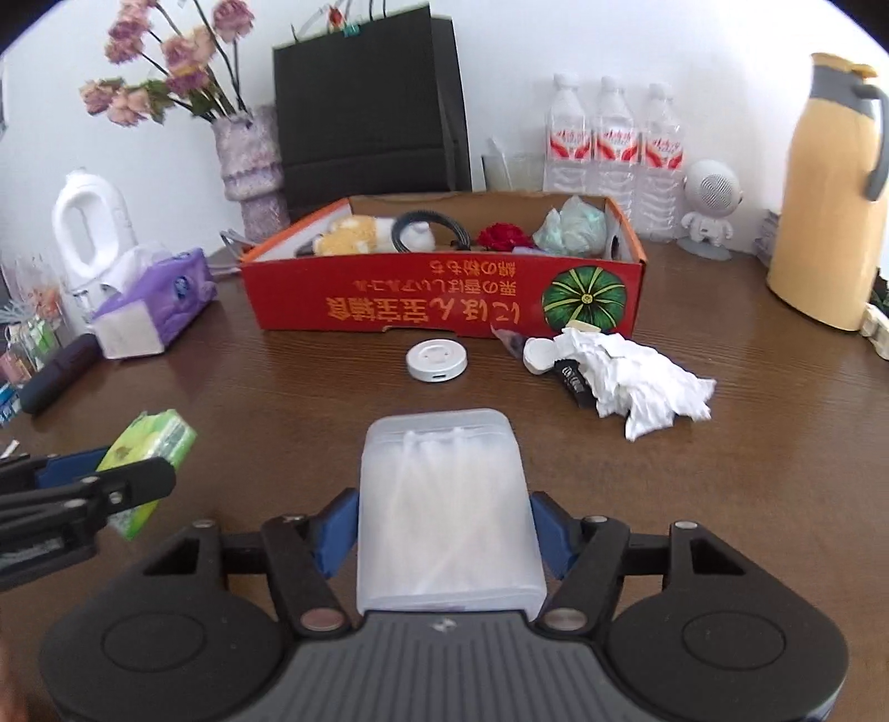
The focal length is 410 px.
If crop_x is updated from the white round lid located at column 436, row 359's center x to the white tissue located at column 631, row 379's center x, does the crop move toward the left or right?
right
To find the white tissue in the image after spotting the white round lid, should I look left or right?
right
